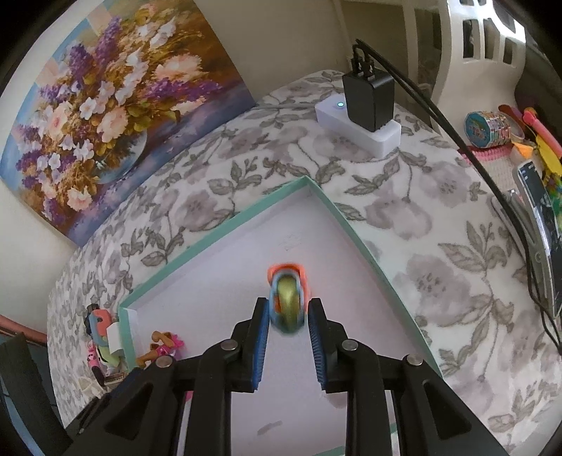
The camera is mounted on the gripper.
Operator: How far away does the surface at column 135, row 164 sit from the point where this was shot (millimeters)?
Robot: 335 millimeters.
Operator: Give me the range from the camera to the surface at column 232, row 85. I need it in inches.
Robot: 11.5 inches.
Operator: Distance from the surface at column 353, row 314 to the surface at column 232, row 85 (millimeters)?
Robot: 392 millimeters.
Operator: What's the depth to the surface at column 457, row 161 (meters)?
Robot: 0.185 meters.
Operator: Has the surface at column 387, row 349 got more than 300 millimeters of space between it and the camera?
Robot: No.
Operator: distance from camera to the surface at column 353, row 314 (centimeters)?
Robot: 16.7 centimeters.
